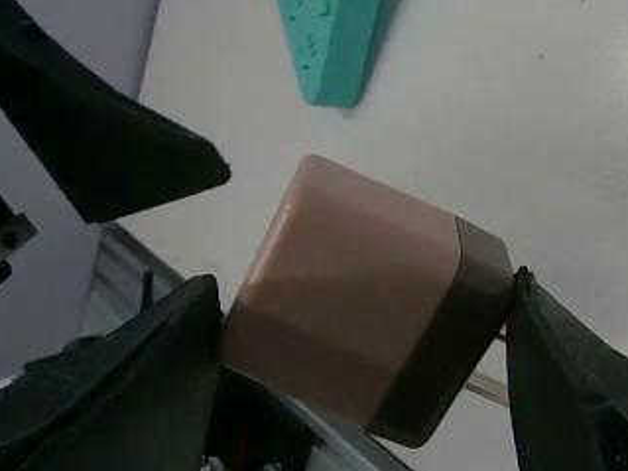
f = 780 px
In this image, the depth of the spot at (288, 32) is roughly 537 millimeters.
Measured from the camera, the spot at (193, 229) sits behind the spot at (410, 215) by 551 millimeters.
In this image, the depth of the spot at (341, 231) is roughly 132 millimeters.
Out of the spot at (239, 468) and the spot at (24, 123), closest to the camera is the spot at (24, 123).
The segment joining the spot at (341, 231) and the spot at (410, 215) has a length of 14 millimeters.
